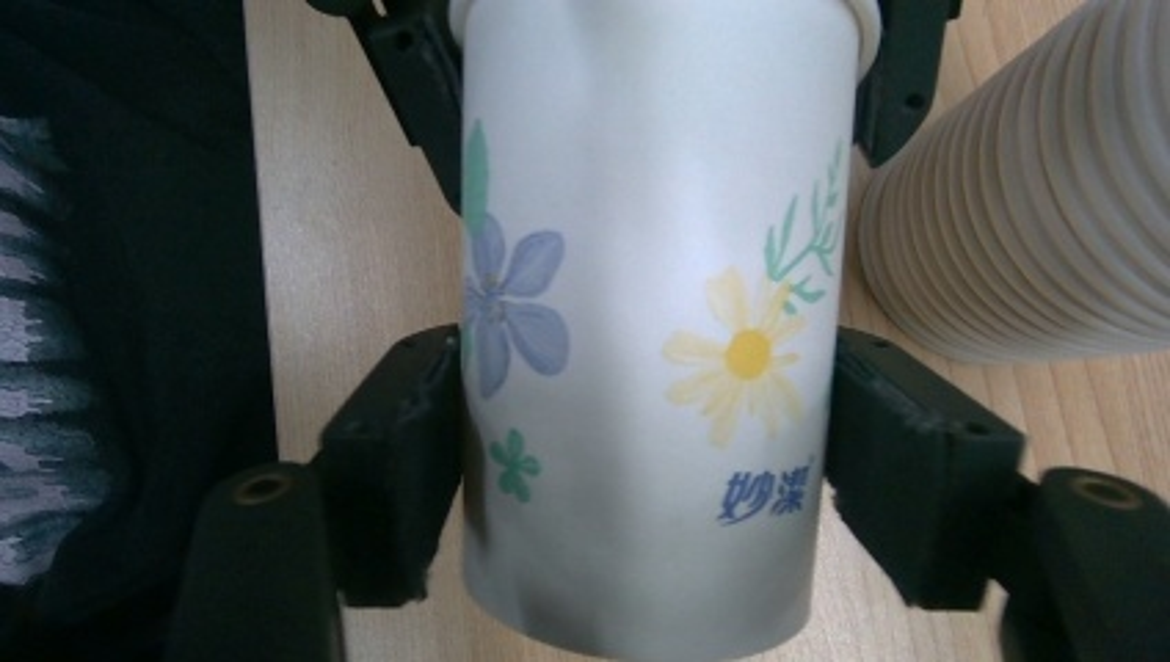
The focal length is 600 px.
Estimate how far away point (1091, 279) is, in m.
0.107
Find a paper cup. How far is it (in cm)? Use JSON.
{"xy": [660, 108], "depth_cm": 5.6}
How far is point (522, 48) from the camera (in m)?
0.060
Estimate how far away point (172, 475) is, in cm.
19.3
